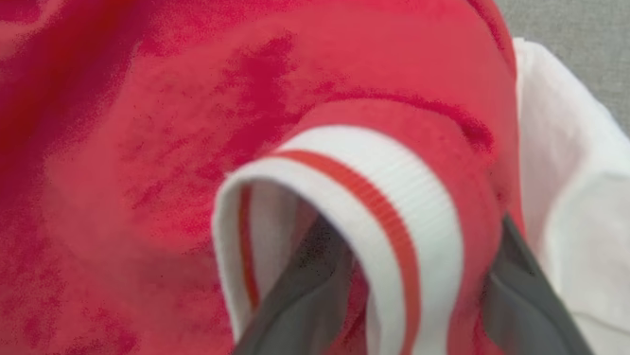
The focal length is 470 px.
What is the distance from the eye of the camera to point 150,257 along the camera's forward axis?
0.357 feet

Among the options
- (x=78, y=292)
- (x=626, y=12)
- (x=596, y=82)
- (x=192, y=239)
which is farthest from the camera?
(x=626, y=12)

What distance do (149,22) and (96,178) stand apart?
3.7 cm

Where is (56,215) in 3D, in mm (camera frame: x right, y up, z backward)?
(-59, -9, -121)

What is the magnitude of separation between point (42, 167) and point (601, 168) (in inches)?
5.41

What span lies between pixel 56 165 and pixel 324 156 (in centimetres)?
7.2

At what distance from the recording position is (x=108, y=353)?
0.135 meters

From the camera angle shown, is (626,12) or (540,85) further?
(626,12)

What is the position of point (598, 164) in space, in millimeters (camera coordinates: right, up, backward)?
(76, 4, -112)

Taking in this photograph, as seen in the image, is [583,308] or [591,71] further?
[591,71]

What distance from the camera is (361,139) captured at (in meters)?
0.079

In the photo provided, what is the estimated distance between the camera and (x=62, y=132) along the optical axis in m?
0.117

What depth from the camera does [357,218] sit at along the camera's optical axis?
7.1 cm

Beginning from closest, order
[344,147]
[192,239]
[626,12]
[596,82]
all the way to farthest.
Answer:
[344,147] < [192,239] < [596,82] < [626,12]

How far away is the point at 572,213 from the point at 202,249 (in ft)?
0.307

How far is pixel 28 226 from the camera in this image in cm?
12.4

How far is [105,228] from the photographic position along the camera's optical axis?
0.365ft

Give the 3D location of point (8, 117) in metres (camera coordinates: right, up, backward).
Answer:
(-0.065, 0.013, -0.114)

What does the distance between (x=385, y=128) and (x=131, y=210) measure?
0.195ft

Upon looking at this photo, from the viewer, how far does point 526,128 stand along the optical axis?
5.49 inches

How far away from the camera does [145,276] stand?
116 millimetres

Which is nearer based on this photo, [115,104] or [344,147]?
[344,147]

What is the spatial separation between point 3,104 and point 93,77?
1.8 centimetres
